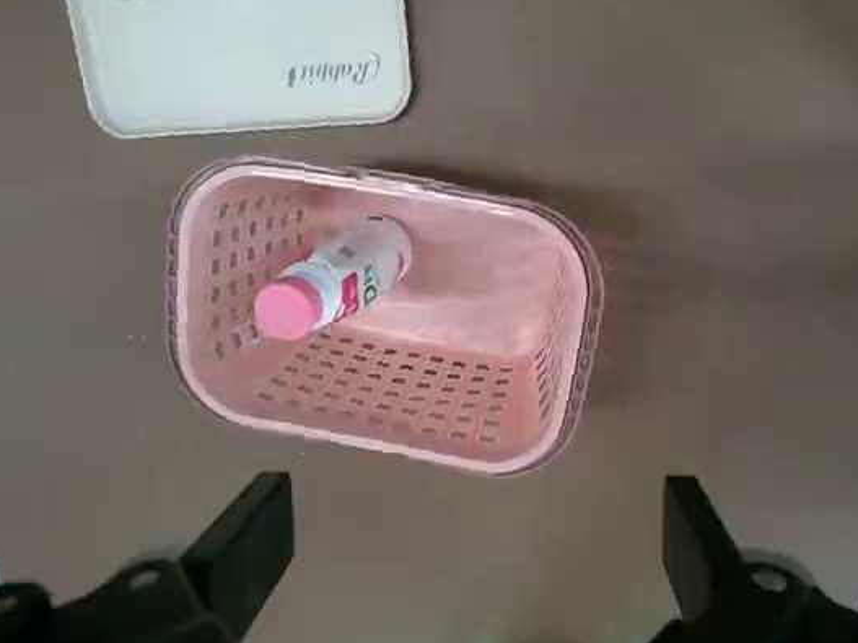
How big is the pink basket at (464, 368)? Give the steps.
Real span: about 29.8 cm
Edge pixels: (170, 270), (593, 354)
Span in the image = sqrt((593 - 170)^2 + (354 - 270)^2) = 431 px
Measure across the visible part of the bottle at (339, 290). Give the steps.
Real span: about 5.0 cm
Edge pixels: (314, 253), (354, 313)
Span in the image = sqrt((354 - 314)^2 + (313 - 253)^2) = 72 px
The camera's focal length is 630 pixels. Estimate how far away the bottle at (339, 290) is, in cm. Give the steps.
Depth = focal length * real span / span in the image = 630 * 5.0 / 72 = 43.8 cm
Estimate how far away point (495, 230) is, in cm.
57.0
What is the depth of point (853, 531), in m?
0.621
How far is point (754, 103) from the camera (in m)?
0.535
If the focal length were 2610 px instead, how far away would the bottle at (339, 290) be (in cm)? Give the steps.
Depth = focal length * real span / span in the image = 2610 * 5.0 / 72 = 181.2 cm
